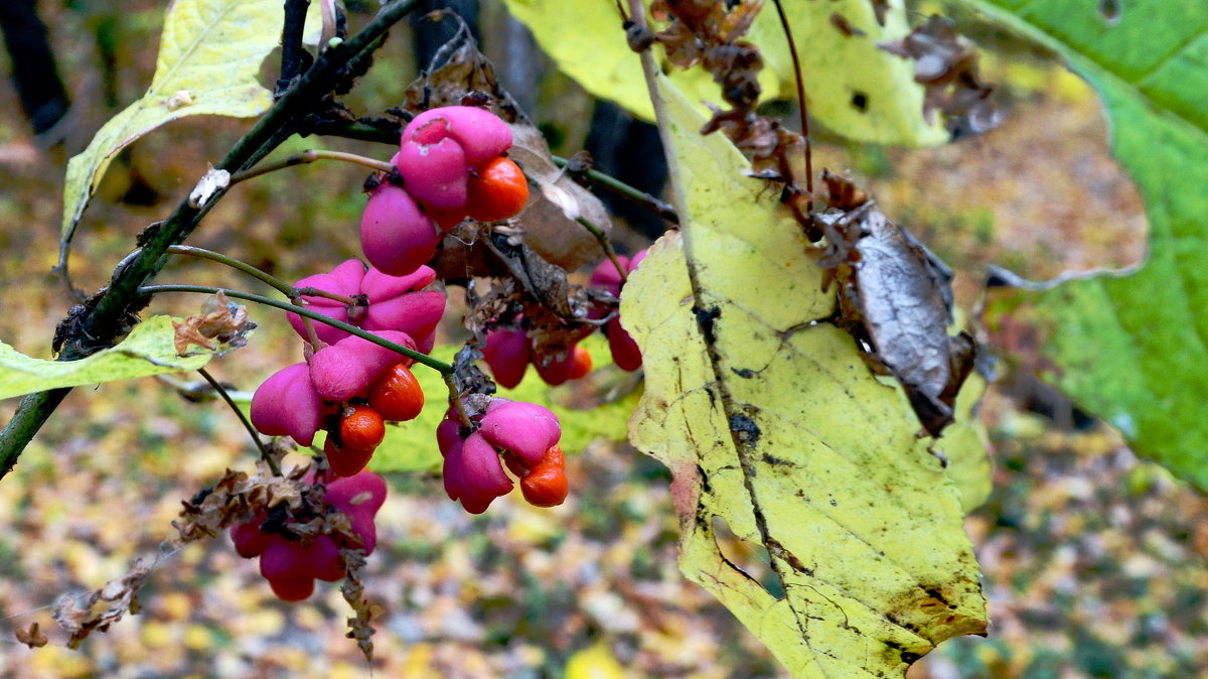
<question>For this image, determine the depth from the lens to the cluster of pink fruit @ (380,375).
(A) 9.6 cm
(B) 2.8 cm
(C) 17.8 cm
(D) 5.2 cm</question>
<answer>C</answer>
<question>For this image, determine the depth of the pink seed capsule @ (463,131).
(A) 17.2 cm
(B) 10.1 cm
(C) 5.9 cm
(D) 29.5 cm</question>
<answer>A</answer>
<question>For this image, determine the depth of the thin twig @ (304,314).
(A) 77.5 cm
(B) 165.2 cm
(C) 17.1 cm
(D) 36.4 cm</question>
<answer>C</answer>
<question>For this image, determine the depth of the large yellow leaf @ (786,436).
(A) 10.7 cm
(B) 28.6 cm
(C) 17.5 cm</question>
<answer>C</answer>
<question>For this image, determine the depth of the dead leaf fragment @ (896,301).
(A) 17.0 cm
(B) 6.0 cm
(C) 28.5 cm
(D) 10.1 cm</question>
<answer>A</answer>
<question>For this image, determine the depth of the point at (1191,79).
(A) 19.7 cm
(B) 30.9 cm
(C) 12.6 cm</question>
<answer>A</answer>
